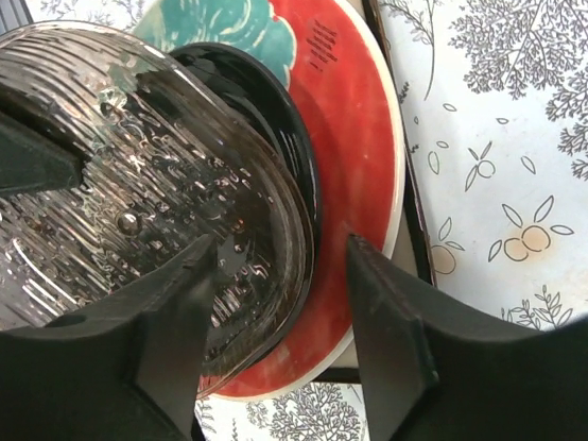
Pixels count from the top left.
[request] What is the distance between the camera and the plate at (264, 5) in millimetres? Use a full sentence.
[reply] Relative to the camera, the plate at (264, 5) sits at a depth of 196 millimetres.
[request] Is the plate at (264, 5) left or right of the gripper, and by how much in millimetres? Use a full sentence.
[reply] Lining my fingers up with the plate at (264, 5) takes a sideways move of 9 millimetres left.
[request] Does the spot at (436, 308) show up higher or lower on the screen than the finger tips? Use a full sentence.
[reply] The spot at (436, 308) is lower in the 2D image.
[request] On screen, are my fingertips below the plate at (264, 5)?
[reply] Yes.
